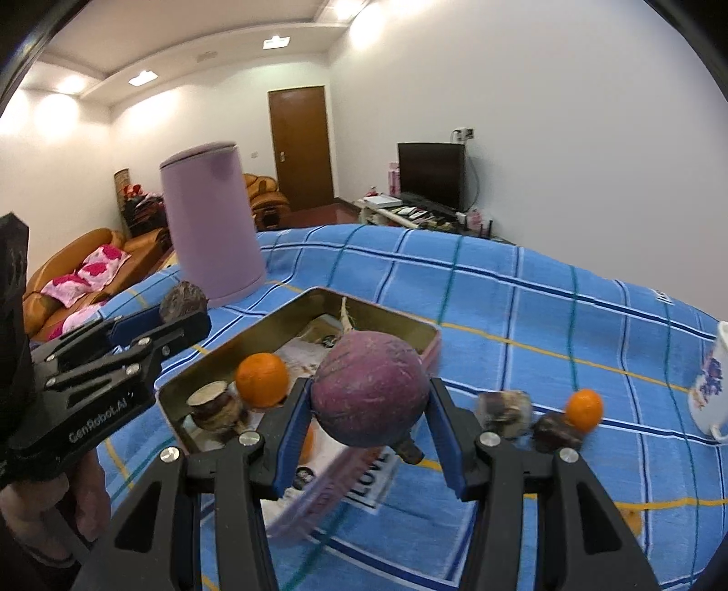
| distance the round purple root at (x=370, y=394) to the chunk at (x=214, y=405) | 143 millimetres. |
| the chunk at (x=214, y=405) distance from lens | 172 millimetres. |
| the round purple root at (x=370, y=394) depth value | 90 millimetres. |
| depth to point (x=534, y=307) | 278 millimetres. |
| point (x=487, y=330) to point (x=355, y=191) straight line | 3648 millimetres. |
